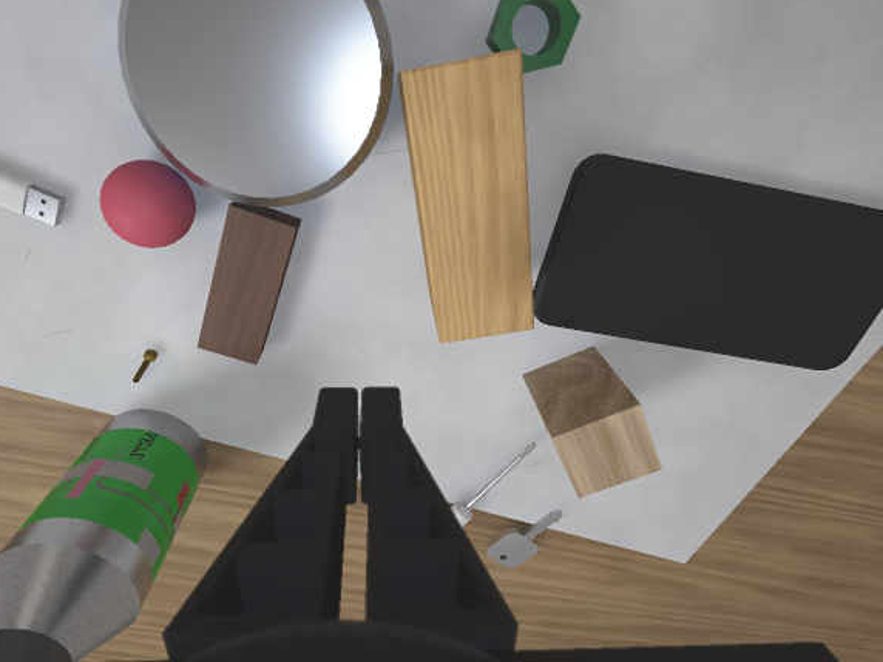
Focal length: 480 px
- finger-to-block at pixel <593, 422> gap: 11.1 cm.
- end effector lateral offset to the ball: Left by 7.5 cm.
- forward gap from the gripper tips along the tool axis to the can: 5.9 cm.
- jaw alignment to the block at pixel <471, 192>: Right by 3.5 cm, up by 5.1 cm.
